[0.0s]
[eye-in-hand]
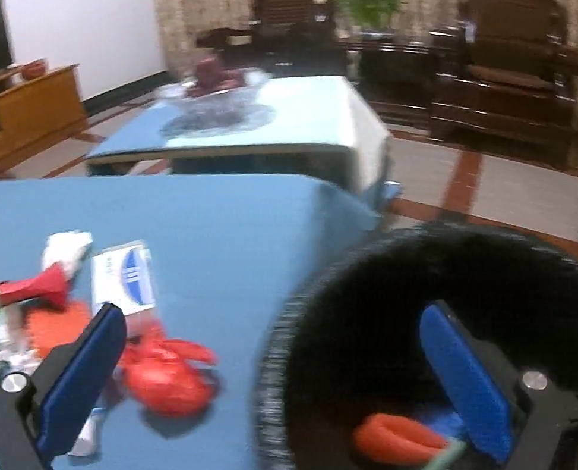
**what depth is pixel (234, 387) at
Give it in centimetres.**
26.5 cm.

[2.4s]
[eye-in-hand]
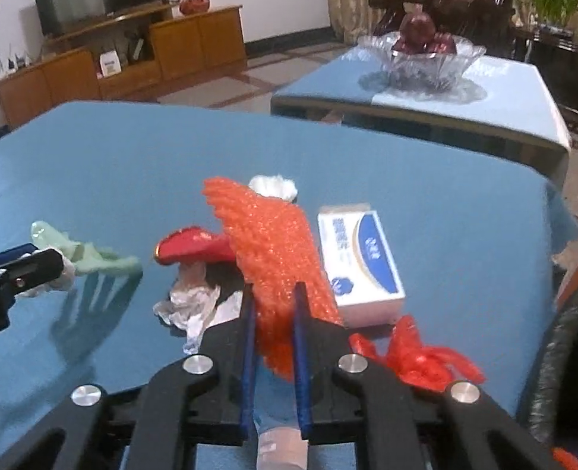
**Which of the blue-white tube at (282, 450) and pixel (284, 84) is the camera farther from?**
Pixel (284, 84).

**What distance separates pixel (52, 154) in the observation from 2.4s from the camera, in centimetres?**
61.4 cm.

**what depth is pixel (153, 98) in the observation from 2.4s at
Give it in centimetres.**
255.6 cm.

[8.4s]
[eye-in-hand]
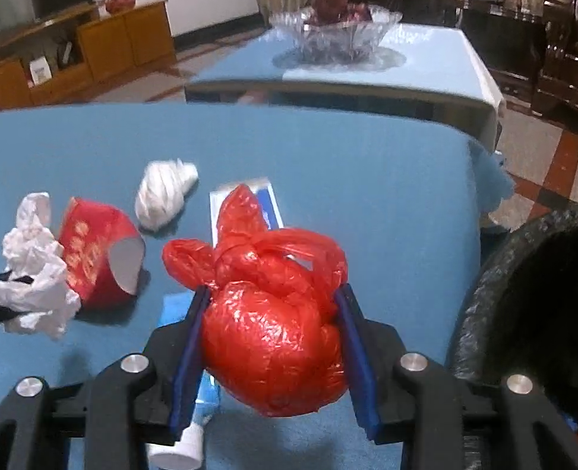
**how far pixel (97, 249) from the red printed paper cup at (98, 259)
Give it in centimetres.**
0.7 cm.

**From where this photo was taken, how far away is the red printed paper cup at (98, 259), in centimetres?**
24.2 cm.

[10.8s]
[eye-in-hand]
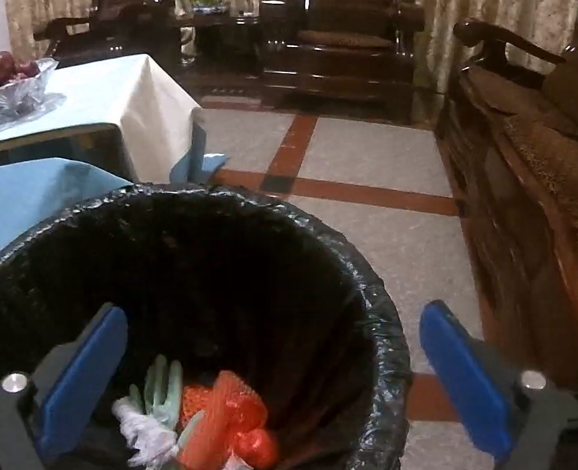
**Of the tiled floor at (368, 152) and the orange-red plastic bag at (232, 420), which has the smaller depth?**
The orange-red plastic bag.

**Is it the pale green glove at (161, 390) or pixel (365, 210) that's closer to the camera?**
The pale green glove at (161, 390).

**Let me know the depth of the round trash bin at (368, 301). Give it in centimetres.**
23.8 cm.

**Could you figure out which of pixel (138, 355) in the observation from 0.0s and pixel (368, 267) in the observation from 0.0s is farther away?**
Pixel (368, 267) in the observation from 0.0s.

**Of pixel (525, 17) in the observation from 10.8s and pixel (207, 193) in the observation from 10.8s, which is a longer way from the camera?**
Pixel (525, 17) in the observation from 10.8s.

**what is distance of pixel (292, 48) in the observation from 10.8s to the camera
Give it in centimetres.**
168.2 cm.

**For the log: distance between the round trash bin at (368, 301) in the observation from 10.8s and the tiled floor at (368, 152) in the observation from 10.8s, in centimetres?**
138.5 cm.

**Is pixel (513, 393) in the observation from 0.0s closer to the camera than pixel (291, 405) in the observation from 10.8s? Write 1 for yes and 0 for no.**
1

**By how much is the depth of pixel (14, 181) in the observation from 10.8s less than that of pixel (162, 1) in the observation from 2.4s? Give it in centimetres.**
200.2 cm.

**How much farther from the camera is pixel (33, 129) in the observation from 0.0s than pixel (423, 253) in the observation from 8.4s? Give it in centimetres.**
205.6 cm.

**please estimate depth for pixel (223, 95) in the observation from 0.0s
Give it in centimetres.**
68.2 cm.

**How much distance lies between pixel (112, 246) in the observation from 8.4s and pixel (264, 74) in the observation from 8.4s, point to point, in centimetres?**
49.7 cm.

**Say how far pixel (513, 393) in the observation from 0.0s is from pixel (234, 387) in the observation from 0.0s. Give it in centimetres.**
23.3 cm.

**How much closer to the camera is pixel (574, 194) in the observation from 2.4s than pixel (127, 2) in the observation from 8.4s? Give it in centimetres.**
115.7 cm.

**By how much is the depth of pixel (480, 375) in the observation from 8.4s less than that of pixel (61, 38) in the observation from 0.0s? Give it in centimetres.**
238.2 cm.

